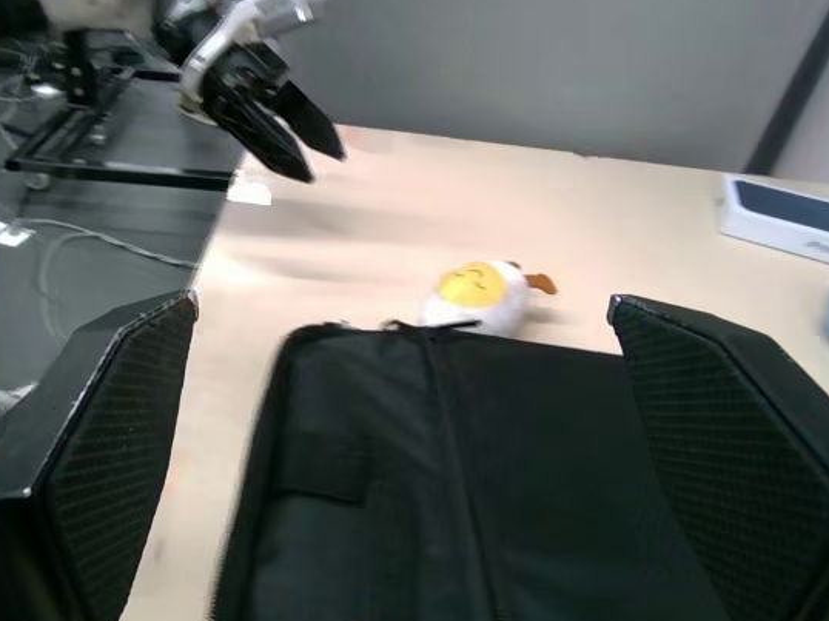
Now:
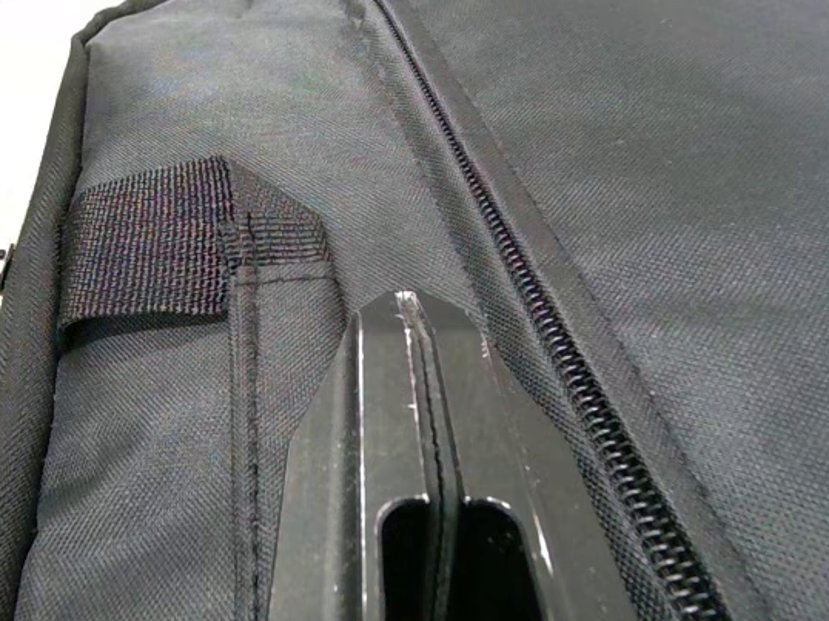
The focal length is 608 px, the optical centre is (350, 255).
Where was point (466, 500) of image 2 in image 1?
out of view
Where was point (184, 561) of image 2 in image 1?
out of view
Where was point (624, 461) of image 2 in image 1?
out of view
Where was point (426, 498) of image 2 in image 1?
out of view
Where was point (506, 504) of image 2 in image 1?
out of view
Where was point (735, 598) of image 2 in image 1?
out of view
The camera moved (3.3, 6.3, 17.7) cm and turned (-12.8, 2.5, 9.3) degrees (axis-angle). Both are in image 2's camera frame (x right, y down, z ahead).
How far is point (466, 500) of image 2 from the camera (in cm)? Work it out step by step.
In image 1: out of view, so can't triangulate
Estimated depth ≈ 5.7 cm
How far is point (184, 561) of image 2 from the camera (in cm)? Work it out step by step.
In image 1: out of view, so can't triangulate
Estimated depth ≈ 8.3 cm
